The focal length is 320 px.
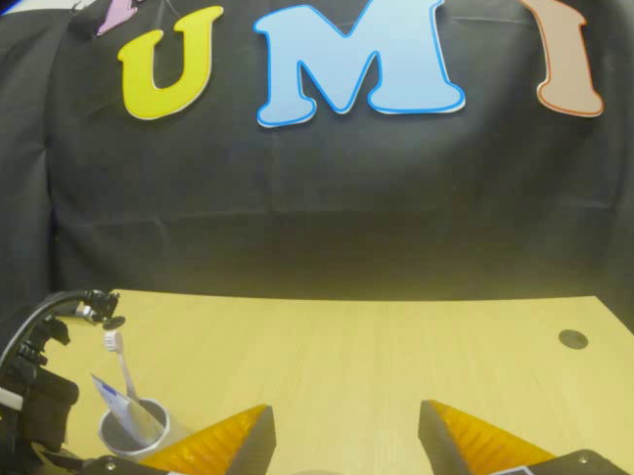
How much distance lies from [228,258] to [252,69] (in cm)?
44.0

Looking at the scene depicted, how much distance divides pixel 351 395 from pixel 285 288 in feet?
1.08

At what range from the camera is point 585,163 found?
367mm

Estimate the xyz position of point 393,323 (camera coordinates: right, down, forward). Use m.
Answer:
(0.125, 0.159, 0.482)

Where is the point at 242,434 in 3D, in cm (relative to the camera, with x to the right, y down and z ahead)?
(-3.4, 9.2, 10.5)

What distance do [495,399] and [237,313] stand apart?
46.3cm

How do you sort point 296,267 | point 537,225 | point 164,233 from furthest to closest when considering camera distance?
point 164,233, point 296,267, point 537,225

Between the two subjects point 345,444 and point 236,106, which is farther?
point 236,106

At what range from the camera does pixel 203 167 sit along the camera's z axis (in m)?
0.60

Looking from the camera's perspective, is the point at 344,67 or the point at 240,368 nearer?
the point at 240,368

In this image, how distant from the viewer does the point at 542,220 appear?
0.43m

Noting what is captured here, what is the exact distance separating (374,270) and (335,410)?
1.013 feet

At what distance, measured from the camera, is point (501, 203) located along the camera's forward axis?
0.45 meters

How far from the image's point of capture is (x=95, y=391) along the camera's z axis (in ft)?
1.10

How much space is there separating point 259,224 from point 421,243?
30.3 centimetres

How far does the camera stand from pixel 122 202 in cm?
67.8

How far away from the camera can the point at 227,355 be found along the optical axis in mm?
439

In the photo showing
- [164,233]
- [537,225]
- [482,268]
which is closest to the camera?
[537,225]

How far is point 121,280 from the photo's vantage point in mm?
762

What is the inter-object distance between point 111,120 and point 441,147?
0.76m

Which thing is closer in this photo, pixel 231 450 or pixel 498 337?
pixel 231 450

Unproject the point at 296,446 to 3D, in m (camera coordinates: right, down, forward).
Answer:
(-0.027, 0.252, 0.268)

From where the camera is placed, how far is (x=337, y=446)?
0.863 feet
